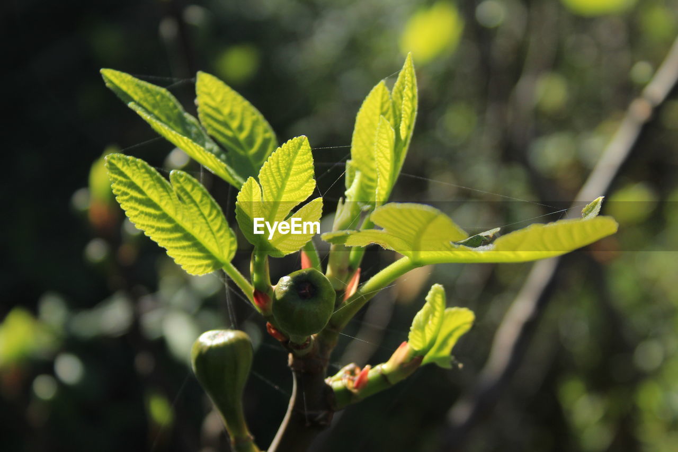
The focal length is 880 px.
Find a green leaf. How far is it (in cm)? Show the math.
Location: (438, 248)
Opposite edges: (322, 236), (615, 231)
Apparent span = sqrt((615 - 322)^2 + (236 - 231)^2) = 293 px
Physical span: about 6.3 cm
Depth = focal length * physical span / apparent span = 880 * 6.3 / 293 = 18.9 cm
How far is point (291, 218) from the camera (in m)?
0.219
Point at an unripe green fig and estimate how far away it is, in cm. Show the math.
Location: (224, 374)
Opposite edges: (216, 330), (239, 449)
Apparent span = sqrt((239 - 216)^2 + (449 - 330)^2) = 121 px
Physical span: about 3.3 cm
Depth = focal length * physical span / apparent span = 880 * 3.3 / 121 = 24.0 cm
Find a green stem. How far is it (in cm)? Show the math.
Location: (363, 298)
Opposite edges: (319, 338), (407, 257)
Apparent span = sqrt((407 - 319)^2 + (338 - 257)^2) = 120 px
Physical span: about 3.1 cm
Depth = focal length * physical span / apparent span = 880 * 3.1 / 120 = 22.7 cm
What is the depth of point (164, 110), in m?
0.244
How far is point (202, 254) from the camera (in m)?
0.229
